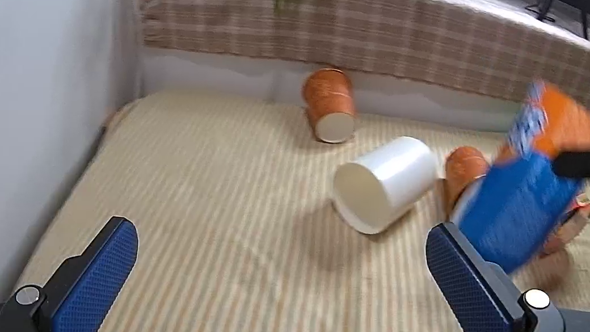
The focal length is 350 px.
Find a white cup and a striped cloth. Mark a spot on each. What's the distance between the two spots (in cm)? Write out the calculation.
White cup: at (385, 183), depth ≈ 29.2 cm
Striped cloth: at (220, 305), depth ≈ 25.2 cm
Difference across the image ≈ 16.8 cm
Depth difference = 29.2 - 25.2 = 4.0 cm
Total distance = √(difference across the image² + depth difference²) = √(16.8² + 4.0²) = 17.3 cm
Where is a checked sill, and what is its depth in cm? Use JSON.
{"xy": [391, 32], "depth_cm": 46.1}
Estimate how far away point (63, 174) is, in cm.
38.9
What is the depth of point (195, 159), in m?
0.400
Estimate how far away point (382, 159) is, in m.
0.315
